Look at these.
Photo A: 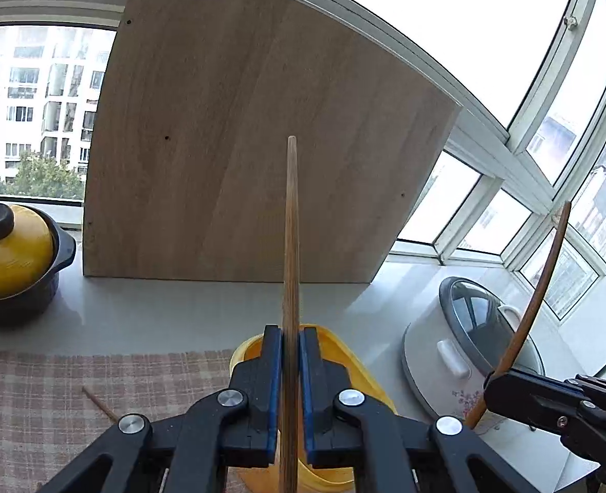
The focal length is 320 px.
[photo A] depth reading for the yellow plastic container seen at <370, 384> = 26 centimetres
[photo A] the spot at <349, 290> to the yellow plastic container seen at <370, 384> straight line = 36 centimetres
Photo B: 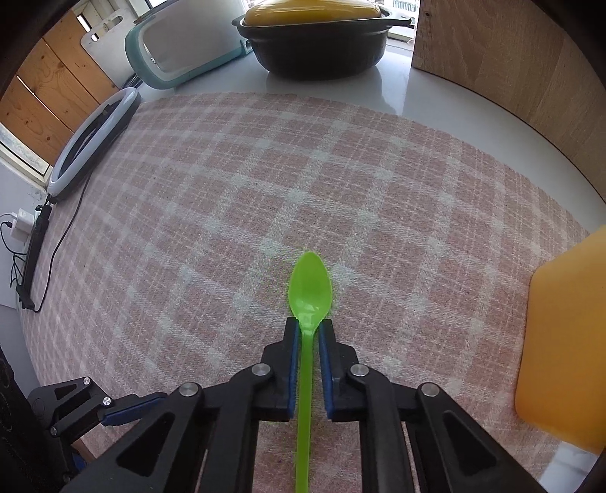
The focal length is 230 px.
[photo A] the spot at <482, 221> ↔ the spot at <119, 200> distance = 118 centimetres
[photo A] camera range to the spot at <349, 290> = 62 centimetres
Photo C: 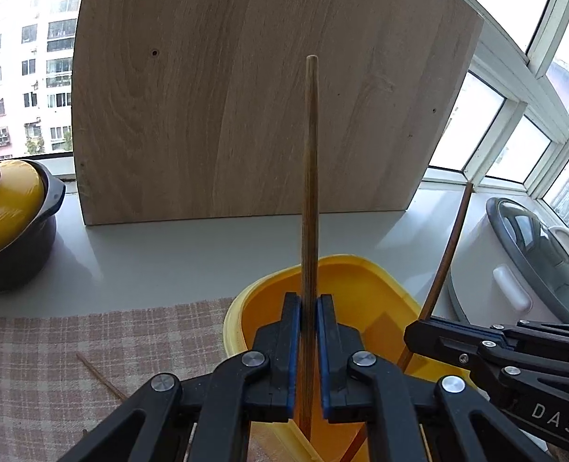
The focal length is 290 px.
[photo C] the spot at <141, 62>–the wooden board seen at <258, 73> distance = 13 centimetres
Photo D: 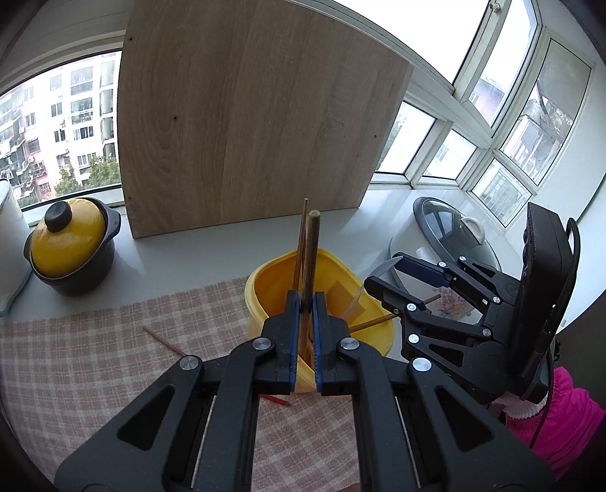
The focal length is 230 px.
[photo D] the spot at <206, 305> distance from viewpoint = 31 centimetres
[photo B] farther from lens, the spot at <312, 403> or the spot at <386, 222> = the spot at <386, 222>
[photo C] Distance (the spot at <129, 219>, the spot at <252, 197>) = 17 centimetres
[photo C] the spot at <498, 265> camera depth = 28 centimetres
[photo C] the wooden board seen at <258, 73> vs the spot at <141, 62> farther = the wooden board seen at <258, 73>
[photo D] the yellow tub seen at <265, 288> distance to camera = 24 centimetres
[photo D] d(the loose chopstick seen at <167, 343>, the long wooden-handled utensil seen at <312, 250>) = 27 centimetres
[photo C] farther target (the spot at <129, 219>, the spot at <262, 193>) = the spot at <262, 193>
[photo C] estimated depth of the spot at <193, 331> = 26 centimetres
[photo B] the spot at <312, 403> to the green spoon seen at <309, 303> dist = 6 centimetres
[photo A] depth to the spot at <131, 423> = 6 centimetres
